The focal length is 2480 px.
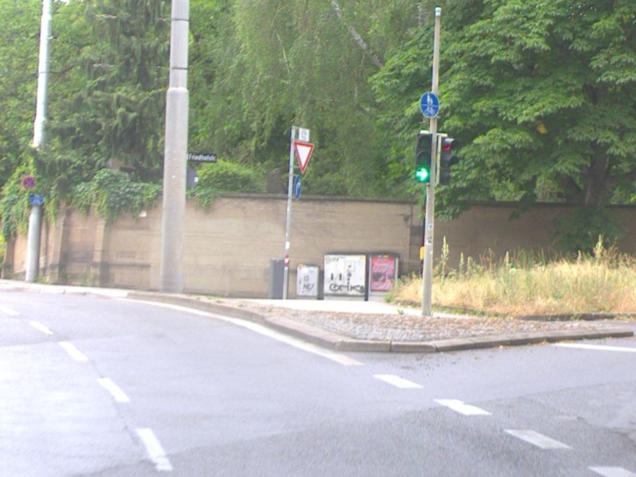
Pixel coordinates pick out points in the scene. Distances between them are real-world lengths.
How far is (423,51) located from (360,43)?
3.29m

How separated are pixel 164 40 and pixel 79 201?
17.1 feet

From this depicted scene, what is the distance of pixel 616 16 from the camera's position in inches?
2348

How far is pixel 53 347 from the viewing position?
28.8m

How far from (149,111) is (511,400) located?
1811 inches

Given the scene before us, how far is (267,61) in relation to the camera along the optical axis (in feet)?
228

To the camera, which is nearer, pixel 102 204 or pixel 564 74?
pixel 564 74

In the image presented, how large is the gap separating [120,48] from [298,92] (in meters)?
7.44

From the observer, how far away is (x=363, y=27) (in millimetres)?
66598

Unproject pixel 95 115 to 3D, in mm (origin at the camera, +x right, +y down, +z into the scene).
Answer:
(-6415, -3526, 71316)

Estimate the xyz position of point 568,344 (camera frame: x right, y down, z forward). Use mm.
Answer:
(3188, 1344, 31527)

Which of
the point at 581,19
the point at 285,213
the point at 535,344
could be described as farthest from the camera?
the point at 285,213

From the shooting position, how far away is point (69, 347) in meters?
29.0

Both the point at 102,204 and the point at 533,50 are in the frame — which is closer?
the point at 533,50

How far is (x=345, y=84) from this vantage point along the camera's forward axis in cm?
6860

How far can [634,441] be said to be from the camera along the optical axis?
785 inches

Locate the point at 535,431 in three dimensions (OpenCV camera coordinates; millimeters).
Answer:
(1812, 1603, 20624)

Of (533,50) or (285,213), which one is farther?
(285,213)

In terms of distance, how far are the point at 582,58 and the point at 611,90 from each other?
8155 mm

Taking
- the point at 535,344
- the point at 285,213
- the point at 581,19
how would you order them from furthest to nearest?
the point at 285,213 → the point at 581,19 → the point at 535,344

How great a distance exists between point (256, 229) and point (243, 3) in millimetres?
11450

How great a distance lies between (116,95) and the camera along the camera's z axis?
2736 inches

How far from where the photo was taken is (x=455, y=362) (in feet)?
92.5
